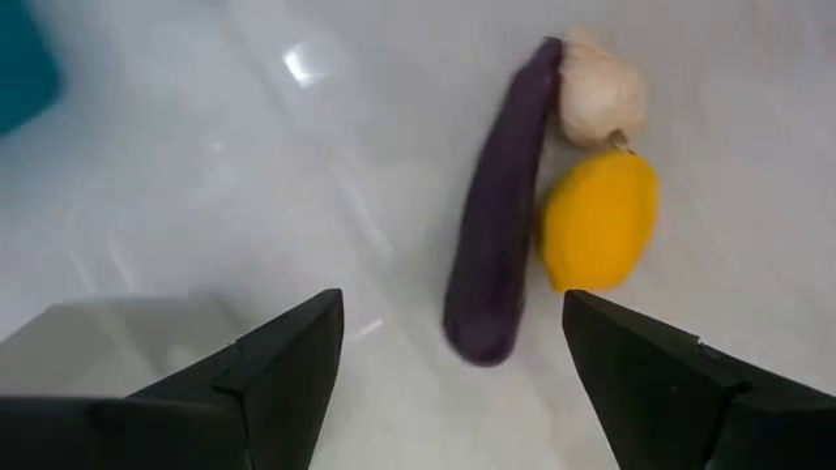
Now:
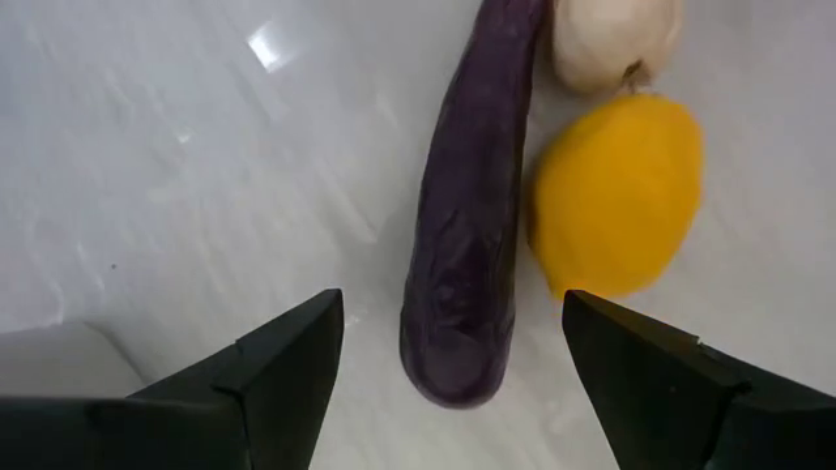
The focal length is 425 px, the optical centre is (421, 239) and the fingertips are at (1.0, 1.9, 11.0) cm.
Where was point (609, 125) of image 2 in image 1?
[597, 172]
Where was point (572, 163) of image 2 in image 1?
[570, 198]
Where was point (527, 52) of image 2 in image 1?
[540, 119]
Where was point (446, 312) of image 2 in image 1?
[475, 300]
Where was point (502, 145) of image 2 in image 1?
[520, 183]
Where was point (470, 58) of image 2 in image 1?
[501, 121]
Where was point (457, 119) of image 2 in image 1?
[489, 164]
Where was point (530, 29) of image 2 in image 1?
[544, 103]
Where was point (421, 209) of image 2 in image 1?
[462, 227]
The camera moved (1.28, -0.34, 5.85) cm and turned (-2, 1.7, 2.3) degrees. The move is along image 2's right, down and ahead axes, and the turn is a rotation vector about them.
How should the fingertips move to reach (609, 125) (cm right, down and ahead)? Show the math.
In image 1: (597, 172)
Lens distortion: small
Corrected for the turn = (597, 172) rotated by (2, -1.7, -2.3) degrees = (580, 151)
Disparity in x = 580 - 609 = -29 px
Pixels from centre = 580 - 421 = 159 px
Depth = (focal length * move right - pixels from centre * move ahead) / disparity = (425 * 1.28 - 159 * 5.85) / (-29) = (544 - 930.15) / (-29) = -386.15 / (-29) = 13.3 cm
Right of the camera = (x - centre x) * depth / focal length = (609 - 421) * 13.3 / 425 = 5.9 cm
Down from the camera = (y - centre y) * depth / focal length = (125 - 239) * 13.3 / 425 = -3.6 cm
From the fingertips = (right, down, depth) - fingertips = (5.9, -3.6, 13.3) - (1.0, 1.9, 11.0) = (4.9, -5.5, 2.3) cm
Between the fingers? no
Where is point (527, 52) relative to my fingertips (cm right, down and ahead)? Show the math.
In image 1: (540, 119)
Lens distortion: small
Corrected for the turn = (540, 119) rotated by (2, -1.7, -2.3) degrees = (523, 99)
Disparity in y = 99 - 52 = 47 px
Pixels from centre = 99 - 239 = -140 px
Depth = (focal length * move down - pixels from centre * move ahead) / disparity = (425 * (-0.34) - (-140) * 5.85) / 47 = (-144.5 - (-819)) / 47 = 674.5 / 47 = 14.4 cm
Right of the camera = (x - centre x) * depth / focal length = (527 - 421) * 14.4 / 425 = 3.6 cm
Down from the camera = (y - centre y) * depth / focal length = (52 - 239) * 14.4 / 425 = -6.3 cm
From the fingertips = (right, down, depth) - fingertips = (3.6, -6.3, 14.4) - (1.0, 1.9, 11.0) = (2.6, -8.2, 3.4) cm
Between the fingers? no
